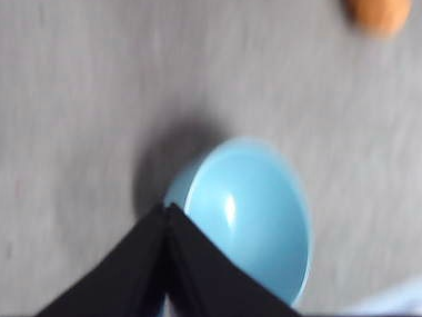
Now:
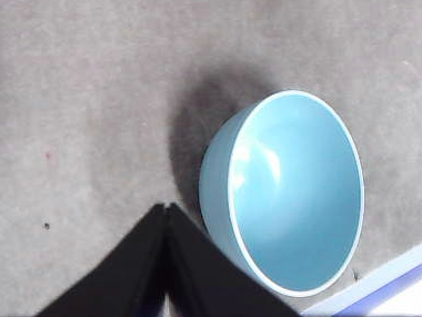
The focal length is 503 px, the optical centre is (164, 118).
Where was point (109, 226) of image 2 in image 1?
[68, 257]
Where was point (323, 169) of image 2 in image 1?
[275, 220]
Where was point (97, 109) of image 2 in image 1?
[67, 147]
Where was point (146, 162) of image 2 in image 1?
[108, 201]
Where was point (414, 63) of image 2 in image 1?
[368, 134]
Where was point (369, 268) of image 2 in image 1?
out of view
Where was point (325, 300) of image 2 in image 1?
out of view
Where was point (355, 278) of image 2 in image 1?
out of view
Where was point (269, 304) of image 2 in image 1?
on the gripper
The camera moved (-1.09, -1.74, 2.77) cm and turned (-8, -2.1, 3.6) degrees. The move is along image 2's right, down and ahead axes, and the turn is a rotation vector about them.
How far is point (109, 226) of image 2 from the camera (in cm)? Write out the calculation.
In image 1: (68, 257)
Lens distortion: small
With the camera's turn undone = (68, 257) rotated by (8, 2.1, -3.6) degrees = (96, 188)
Shift in y = 188 − 226 = -38 px
Pixels from centre = 188 − 118 = 70 px
Depth = (focal length × move down − pixels from centre × move ahead) / shift = (503 × (-1.74) − 70 × 2.77) / (-38) = (-875.22 − 193.9) / (-38) = -1069.12 / (-38) = 28.1 cm
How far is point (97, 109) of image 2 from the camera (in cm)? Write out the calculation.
In image 1: (67, 147)
Lens distortion: small
With the camera's turn undone = (67, 147) rotated by (8, 2.1, -3.6) degrees = (86, 82)
Shift in y = 82 − 109 = -27 px
Pixels from centre = 82 − 118 = -36 px
Depth = (focal length × move down − pixels from centre × move ahead) / shift = (503 × (-1.74) − (-36) × 2.77) / (-27) = (-875.22 − (-99.72)) / (-27) = -775.5 / (-27) = 28.7 cm
